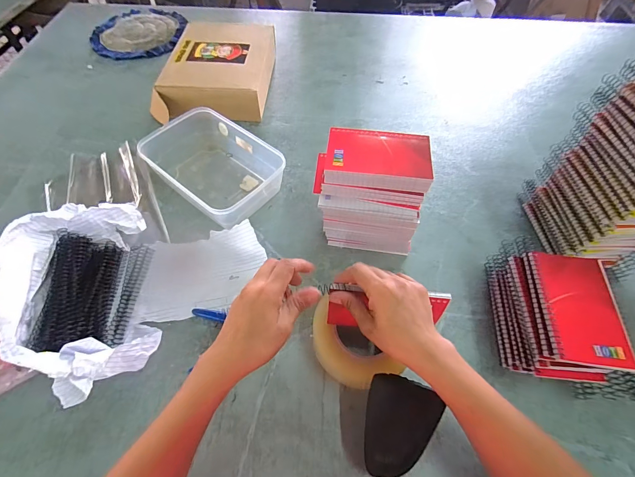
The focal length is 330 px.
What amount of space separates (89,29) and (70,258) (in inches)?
32.99

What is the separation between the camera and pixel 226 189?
595mm

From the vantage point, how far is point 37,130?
0.691 metres

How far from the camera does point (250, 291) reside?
1.003 feet

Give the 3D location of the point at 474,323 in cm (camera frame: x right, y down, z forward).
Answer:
(22.3, 12.2, 46.4)

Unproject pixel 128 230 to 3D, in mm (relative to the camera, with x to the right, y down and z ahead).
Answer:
(-300, -13, 515)

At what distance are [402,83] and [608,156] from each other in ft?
1.654

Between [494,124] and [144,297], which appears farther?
[494,124]

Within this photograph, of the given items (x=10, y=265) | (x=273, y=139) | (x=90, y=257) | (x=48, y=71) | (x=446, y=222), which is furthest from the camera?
(x=48, y=71)

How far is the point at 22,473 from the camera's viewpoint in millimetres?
373

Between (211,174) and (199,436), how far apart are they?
17.57 inches

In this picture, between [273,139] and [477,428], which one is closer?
[477,428]

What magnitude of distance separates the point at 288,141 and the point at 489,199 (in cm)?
40.5

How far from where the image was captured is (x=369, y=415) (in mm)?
350

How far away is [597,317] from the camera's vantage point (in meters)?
0.367

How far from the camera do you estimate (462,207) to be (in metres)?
0.587

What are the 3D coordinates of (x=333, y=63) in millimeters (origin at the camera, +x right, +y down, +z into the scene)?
(43, -458, 851)

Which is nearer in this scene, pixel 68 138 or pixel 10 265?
pixel 10 265

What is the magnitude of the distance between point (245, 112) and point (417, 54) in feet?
1.712

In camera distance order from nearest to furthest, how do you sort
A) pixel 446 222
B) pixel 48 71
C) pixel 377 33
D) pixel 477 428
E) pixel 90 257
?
pixel 477 428 → pixel 90 257 → pixel 446 222 → pixel 48 71 → pixel 377 33

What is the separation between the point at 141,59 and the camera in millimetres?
846

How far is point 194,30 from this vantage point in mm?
789

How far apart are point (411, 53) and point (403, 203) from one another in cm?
66.0
